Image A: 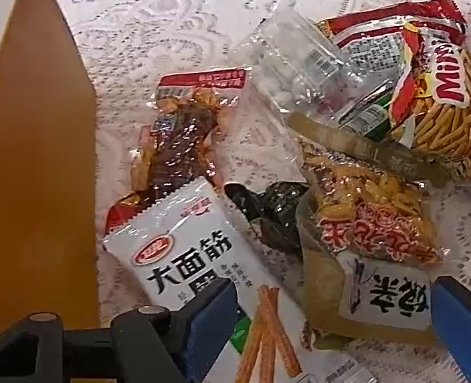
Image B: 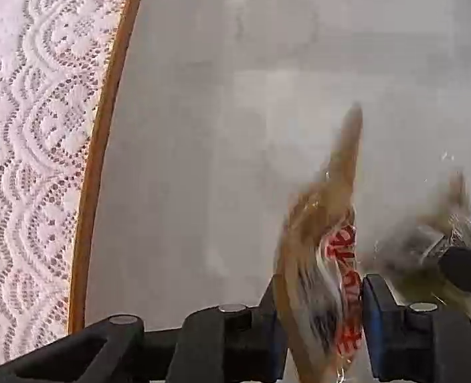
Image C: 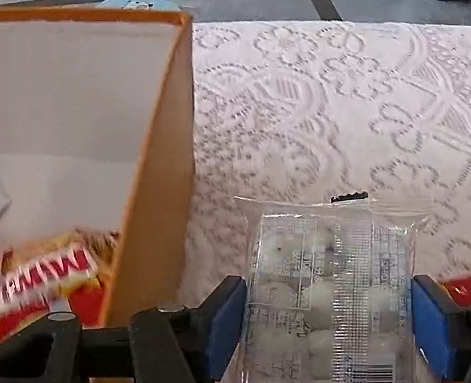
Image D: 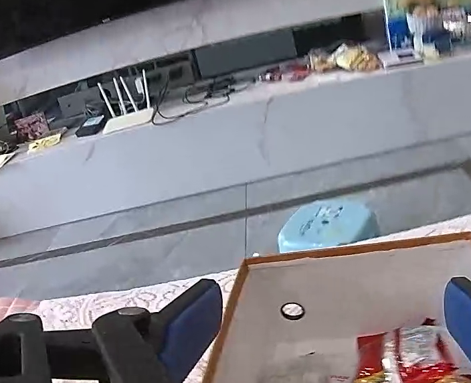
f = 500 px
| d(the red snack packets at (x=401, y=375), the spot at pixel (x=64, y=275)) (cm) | 145.3 |
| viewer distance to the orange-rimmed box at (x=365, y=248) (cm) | 42.7 |
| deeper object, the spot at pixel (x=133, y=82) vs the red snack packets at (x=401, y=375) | spot at pixel (x=133, y=82) |
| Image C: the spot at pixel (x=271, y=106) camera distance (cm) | 38.3 |
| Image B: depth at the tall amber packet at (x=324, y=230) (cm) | 15.1 |
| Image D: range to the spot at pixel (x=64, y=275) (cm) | 161.9 |
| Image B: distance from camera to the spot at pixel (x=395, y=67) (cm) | 30.4 |
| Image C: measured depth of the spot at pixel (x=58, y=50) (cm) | 26.8 |
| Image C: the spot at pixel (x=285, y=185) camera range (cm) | 32.8 |
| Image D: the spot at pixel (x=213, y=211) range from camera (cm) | 173.4 |
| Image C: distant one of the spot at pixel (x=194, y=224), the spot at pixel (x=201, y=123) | spot at pixel (x=201, y=123) |
